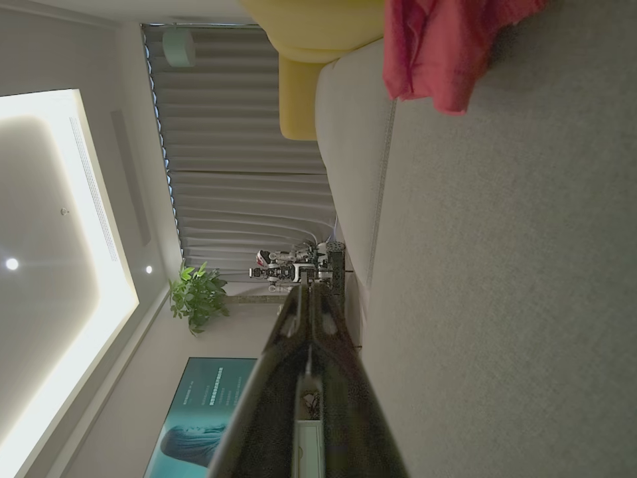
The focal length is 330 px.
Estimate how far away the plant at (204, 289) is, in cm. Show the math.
True size ~ 73.9 cm
Opposite edges: (173, 310), (222, 278)
Size in pixels = sqrt((222 - 173)**2 + (310 - 278)**2) = 59 px
Distance from the camera = focal length * true size / size in pixels = 330 * 73.9 / 59 = 413.3 cm
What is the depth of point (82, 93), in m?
2.905
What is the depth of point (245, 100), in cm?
362.4
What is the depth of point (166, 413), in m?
2.954
